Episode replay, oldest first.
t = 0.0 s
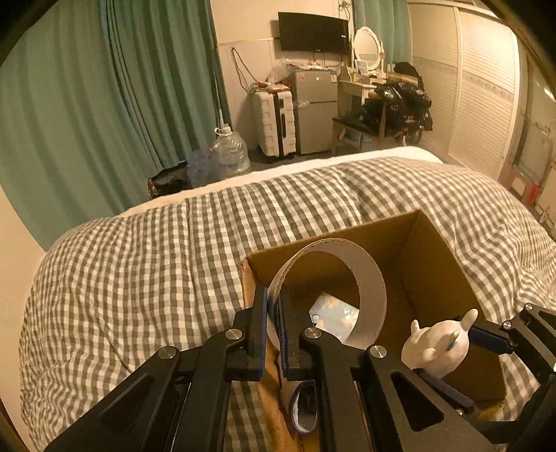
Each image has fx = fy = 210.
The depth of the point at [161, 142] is 1786 millimeters.
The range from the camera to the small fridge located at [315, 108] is 1573 millimeters.
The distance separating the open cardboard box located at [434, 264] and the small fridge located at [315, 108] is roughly 1827 millimeters.
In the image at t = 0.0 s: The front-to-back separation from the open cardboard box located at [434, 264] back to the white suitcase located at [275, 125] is 1418 millimeters.
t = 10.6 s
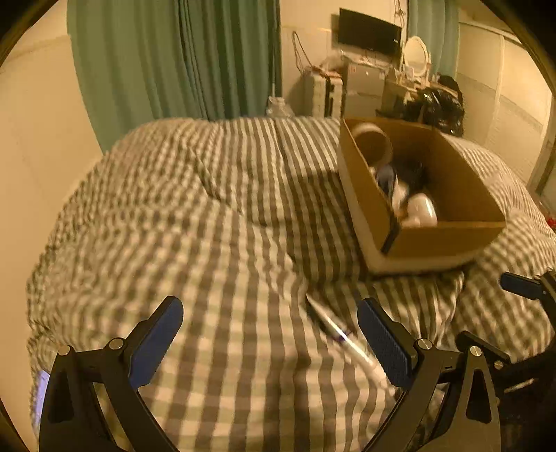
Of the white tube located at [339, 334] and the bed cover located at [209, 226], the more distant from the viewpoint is the bed cover.
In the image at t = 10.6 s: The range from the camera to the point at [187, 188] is 286 millimeters.
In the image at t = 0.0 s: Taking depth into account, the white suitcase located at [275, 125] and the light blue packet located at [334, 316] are 1701 millimeters apart.
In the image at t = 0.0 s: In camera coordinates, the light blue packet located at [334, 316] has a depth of 210 millimeters.
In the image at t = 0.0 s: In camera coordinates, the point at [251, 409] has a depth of 182 millimeters.
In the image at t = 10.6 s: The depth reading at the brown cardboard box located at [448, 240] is 160 millimeters.
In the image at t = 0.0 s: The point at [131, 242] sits 340 millimeters from the camera.
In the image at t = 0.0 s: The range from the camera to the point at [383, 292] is 127 millimeters.
